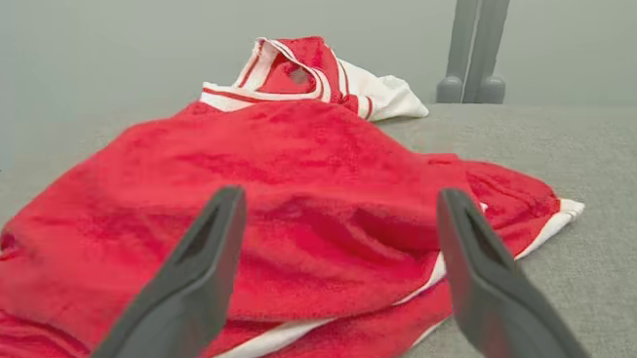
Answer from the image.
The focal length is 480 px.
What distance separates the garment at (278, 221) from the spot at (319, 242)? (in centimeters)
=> 2.3
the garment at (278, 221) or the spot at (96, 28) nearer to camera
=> garment at (278, 221)
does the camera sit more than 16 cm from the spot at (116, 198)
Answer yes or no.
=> yes
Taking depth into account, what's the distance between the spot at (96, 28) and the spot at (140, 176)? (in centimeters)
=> 59.0
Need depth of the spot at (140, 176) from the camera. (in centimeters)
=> 23.6
